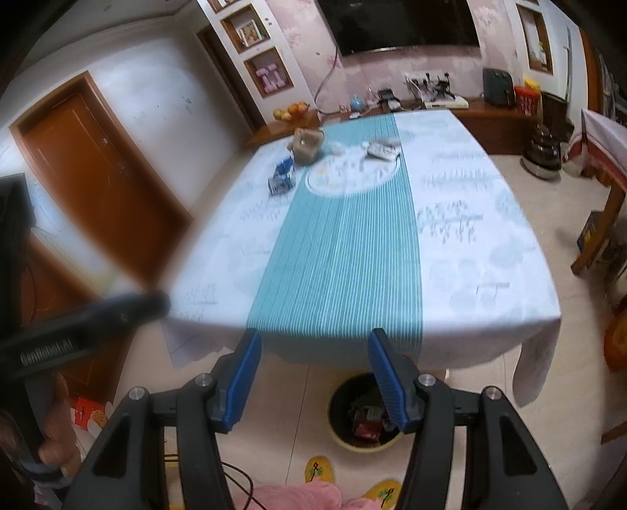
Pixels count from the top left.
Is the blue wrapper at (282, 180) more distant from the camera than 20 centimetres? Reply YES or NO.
YES

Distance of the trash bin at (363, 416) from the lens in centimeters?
Approximately 66 centimetres

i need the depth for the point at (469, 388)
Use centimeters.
Approximately 63 centimetres

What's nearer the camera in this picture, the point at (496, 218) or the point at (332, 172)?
The point at (496, 218)

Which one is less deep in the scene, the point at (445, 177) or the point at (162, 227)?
The point at (445, 177)

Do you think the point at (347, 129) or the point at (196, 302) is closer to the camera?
The point at (196, 302)

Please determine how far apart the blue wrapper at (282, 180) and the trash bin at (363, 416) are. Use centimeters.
Approximately 72 centimetres

